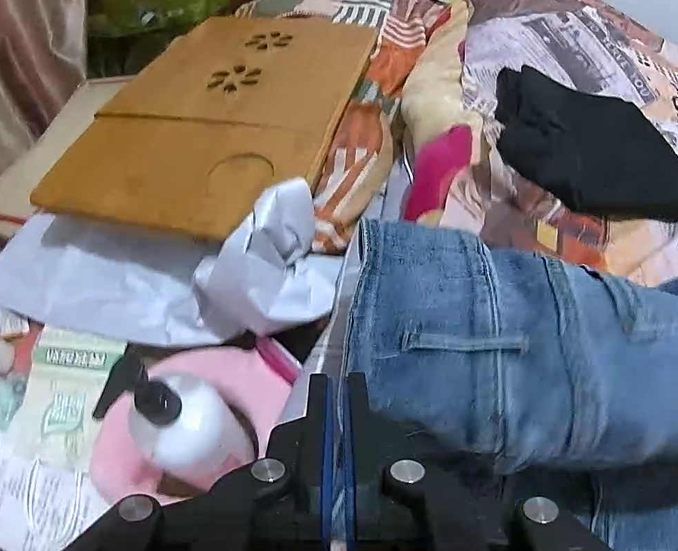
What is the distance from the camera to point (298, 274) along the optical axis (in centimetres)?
36.4

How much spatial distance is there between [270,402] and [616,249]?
0.340 m

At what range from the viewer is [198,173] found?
416 mm

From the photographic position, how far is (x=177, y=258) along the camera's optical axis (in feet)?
1.466

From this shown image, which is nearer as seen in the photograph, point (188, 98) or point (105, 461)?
point (105, 461)

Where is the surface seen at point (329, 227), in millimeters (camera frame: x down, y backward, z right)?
(-49, -432, -9)

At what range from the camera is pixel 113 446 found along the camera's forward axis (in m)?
0.311

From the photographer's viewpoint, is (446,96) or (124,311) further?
(446,96)

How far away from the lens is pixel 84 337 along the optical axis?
394 millimetres

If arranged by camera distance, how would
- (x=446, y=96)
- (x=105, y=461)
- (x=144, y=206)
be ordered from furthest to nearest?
1. (x=446, y=96)
2. (x=144, y=206)
3. (x=105, y=461)

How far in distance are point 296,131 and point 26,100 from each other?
3.785ft

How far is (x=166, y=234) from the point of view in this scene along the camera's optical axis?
15.07 inches

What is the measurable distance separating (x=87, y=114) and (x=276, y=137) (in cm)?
62.2

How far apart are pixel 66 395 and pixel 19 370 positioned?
0.290ft

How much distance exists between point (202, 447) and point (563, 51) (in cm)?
70.6

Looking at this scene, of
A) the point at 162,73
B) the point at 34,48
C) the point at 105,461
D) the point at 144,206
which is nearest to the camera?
the point at 105,461

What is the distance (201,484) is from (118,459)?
0.310 ft

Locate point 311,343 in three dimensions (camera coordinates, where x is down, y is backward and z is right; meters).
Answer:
(0.057, -0.357, -0.023)

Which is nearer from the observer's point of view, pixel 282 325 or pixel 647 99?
pixel 282 325

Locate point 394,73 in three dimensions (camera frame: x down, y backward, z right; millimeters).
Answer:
(-372, -720, 102)

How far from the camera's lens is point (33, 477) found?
0.305m

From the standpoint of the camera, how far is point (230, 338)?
0.381 meters

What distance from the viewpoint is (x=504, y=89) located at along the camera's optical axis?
1.569 ft
